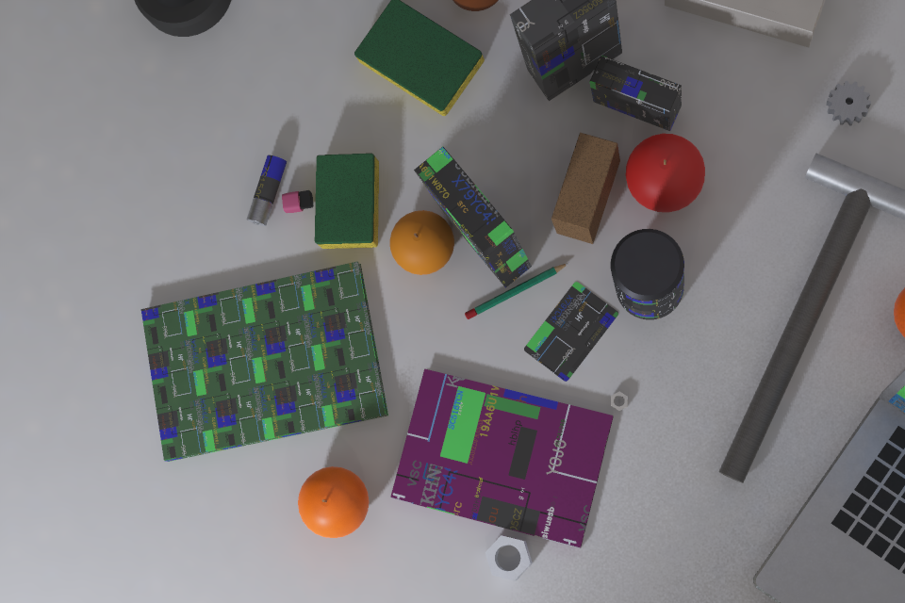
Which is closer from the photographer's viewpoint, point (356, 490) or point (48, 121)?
point (356, 490)

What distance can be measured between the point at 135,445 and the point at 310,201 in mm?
304

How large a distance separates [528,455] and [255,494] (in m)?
0.28

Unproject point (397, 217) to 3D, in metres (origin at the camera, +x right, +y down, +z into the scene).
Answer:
(-0.056, -0.085, 1.514)

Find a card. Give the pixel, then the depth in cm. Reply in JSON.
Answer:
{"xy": [570, 331], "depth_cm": 146.8}

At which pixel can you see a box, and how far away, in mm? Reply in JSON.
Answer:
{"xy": [566, 40], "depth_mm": 1381}

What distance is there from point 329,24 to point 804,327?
0.58 m

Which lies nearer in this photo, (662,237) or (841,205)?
(662,237)

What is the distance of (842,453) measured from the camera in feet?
4.59

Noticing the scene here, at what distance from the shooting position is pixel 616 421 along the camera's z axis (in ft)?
4.75

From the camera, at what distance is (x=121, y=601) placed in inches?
58.71

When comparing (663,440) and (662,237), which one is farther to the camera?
(663,440)

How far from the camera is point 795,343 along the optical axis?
1409 mm

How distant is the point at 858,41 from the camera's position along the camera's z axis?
4.834 ft

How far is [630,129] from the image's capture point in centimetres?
149.3

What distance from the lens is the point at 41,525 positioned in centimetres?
151.7

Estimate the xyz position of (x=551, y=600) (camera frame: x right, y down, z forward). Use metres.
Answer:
(0.094, 0.286, 1.429)

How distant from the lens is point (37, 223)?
1572 millimetres

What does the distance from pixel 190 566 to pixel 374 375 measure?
0.26m
